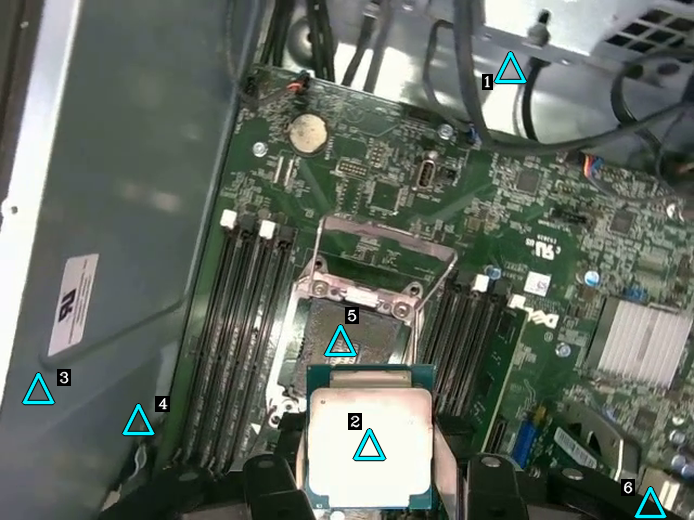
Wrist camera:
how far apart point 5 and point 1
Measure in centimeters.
18.4 cm
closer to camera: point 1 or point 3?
Point 3
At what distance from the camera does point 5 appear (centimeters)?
24.3 cm
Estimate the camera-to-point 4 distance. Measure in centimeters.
22.8 cm
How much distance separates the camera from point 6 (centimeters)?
9.1 cm
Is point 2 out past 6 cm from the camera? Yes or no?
Yes
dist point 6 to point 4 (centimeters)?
22.6 cm
